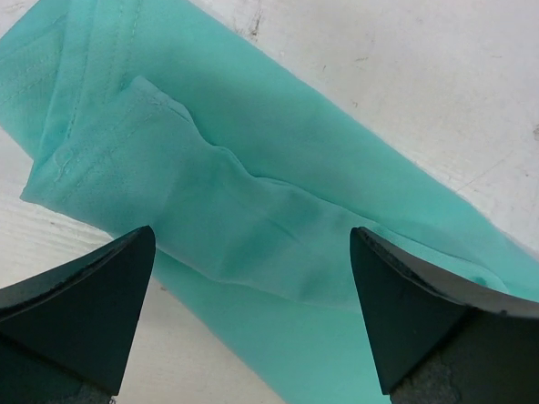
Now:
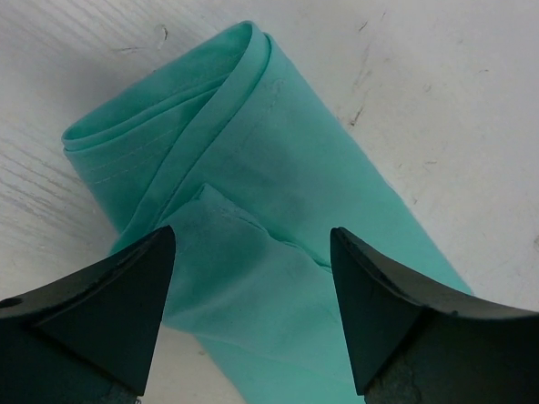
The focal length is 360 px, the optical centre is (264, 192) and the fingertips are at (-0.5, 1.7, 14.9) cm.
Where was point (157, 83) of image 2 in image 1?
[33, 21]
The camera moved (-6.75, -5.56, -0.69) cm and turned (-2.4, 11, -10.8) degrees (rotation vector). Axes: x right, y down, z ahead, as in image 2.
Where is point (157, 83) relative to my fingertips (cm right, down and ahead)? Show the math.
In image 1: (33, 21)
Lens distortion: small
Without the rotation = (33, 21) rotated by (2.4, -11, 10.8) degrees = (-40, -82)
Disparity in x = -40 - 157 = -197 px
Pixels from centre = -40 - 264 = -304 px
Depth = (focal length * move right - pixels from centre * move ahead) / disparity = (360 * (-6.75) - (-304) * (-0.69)) / (-197) = (-2430 - 209.76) / (-197) = -2639.76 / (-197) = 13.4 cm
Right of the camera = (x - centre x) * depth / focal length = (157 - 264) * 13.4 / 360 = -4.0 cm
Down from the camera = (y - centre y) * depth / focal length = (83 - 192) * 13.4 / 360 = -4.1 cm
Offset = (right, down, depth) - fingertips = (-4.0, -4.1, 13.4) - (-0.5, 1.7, 14.9) = (-3.5, -5.8, -1.5) cm
Would closing now pinch that exact spot? no
